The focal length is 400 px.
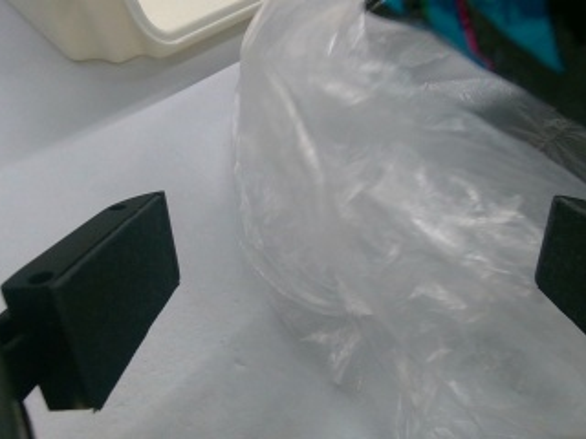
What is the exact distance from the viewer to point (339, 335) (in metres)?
0.14

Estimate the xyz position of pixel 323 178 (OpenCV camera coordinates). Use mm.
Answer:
(13, -17, 166)

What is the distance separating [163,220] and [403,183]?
10.4cm

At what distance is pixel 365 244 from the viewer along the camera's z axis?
0.15m

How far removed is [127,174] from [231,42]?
103 millimetres

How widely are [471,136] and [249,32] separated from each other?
135mm

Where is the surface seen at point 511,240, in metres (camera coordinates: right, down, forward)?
(0.081, 0.008, 0.140)

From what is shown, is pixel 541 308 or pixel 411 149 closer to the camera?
pixel 541 308

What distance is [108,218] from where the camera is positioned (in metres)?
0.08

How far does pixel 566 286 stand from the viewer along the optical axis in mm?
81

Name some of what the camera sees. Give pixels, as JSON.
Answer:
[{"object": "clear plastic bag", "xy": [372, 211]}]

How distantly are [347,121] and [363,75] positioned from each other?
37mm

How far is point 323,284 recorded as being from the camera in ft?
0.48

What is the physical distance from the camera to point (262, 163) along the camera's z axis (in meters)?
0.18

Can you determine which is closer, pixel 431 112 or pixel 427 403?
pixel 427 403

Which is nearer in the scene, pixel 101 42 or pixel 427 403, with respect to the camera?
pixel 427 403

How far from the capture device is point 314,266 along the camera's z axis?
150 mm

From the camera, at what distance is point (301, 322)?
0.14 metres
